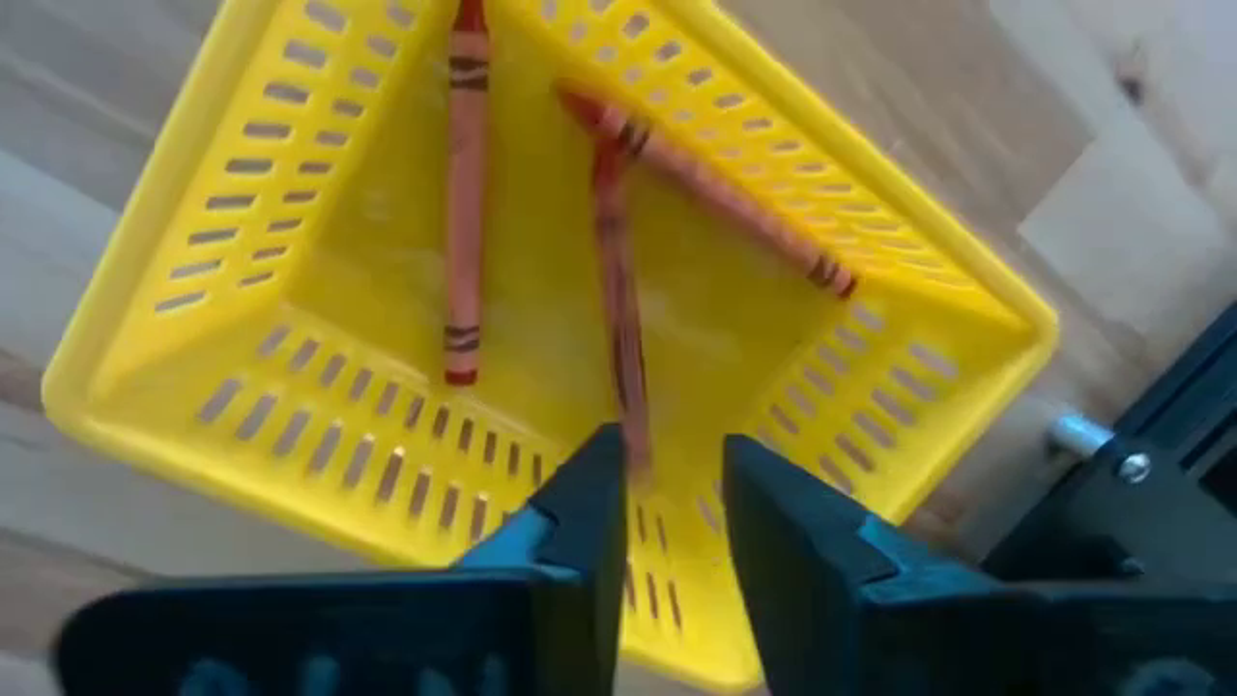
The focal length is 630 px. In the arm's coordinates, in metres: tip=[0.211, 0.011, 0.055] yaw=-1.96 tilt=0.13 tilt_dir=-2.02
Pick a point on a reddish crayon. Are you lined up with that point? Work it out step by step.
Reddish crayon: pixel (619, 310)
Where the gripper would land: (639, 334)
Gap right in the image ~ -0.005 m
Gap up in the image ~ 0.007 m
Image right, in the arm's axes = (cos(yaw), sin(yaw)) = (cos(-1.96), sin(-1.96)) = (-0.379, -0.925)
Image up, in the arm's axes = (-sin(yaw), cos(yaw)) = (0.925, -0.379)
Move = gap right * image right + gap up * image up = -0.005 * (-0.379, -0.925) + 0.007 * (0.925, -0.379) = (0.008, 0.002) m
New position = tip + move = (0.211, 0.011) + (0.008, 0.002) = (0.219, 0.013) m
Length of the move = sqrt(0.008**2 + 0.002**2) = 0.008 m
Lined up (within 0.02 m)? 0.008 < 0.02, so yes
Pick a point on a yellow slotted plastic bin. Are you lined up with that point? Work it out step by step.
Yellow slotted plastic bin: pixel (271, 416)
Where the gripper would land: (639, 334)
Gap right in the image ~ -0.079 m
Gap up in the image ~ -0.001 m
Image right, in the arm's axes = (cos(yaw), sin(yaw)) = (cos(-1.96), sin(-1.96)) = (-0.379, -0.925)
Image up, in the arm's axes = (-sin(yaw), cos(yaw)) = (0.925, -0.379)
Move = gap right * image right + gap up * image up = -0.079 * (-0.379, -0.925) + (-0.001) * (0.925, -0.379) = (0.029, 0.073) m
New position = tip + move = (0.211, 0.011) + (0.029, 0.073) = (0.240, 0.084) m
Length of the move = sqrt(0.029**2 + 0.073**2) = 0.079 m
Lined up (within 0.02 m)? 0.079 >= 0.02, so no
